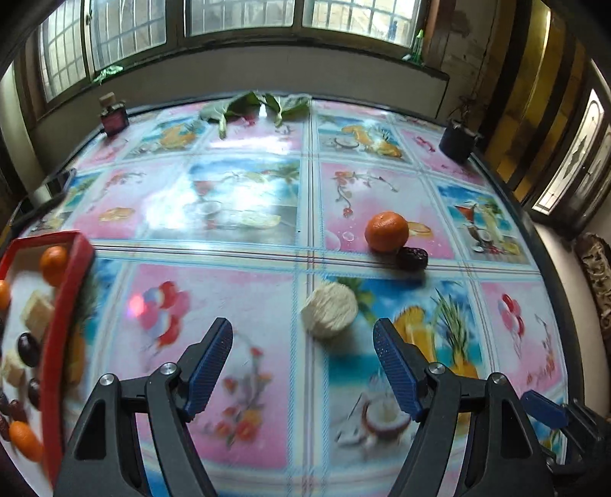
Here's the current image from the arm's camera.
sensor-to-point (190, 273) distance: 15 centimeters
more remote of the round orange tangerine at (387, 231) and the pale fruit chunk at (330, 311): The round orange tangerine
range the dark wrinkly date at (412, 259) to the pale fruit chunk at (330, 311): 8 centimeters
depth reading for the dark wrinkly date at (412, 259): 16 centimeters
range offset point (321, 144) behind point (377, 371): 14 centimeters
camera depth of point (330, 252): 18 centimeters
